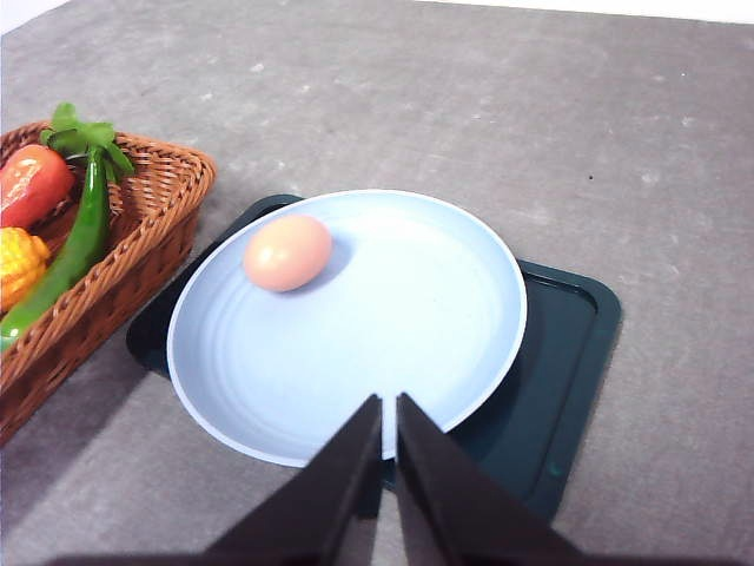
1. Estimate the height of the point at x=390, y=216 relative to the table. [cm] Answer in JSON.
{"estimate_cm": 2.0}
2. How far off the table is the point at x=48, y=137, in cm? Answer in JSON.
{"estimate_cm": 6.8}
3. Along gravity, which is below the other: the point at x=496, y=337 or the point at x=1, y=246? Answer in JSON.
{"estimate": "point at x=496, y=337"}
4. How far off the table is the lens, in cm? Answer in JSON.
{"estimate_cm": 25.5}
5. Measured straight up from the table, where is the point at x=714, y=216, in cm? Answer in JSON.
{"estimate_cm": 0.0}
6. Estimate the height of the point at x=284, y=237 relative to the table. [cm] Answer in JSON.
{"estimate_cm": 4.7}
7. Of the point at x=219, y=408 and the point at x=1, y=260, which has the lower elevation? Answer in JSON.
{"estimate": "point at x=219, y=408"}
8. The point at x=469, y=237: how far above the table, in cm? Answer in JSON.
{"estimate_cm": 2.5}
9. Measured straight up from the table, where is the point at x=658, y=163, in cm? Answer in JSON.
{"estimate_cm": 0.0}
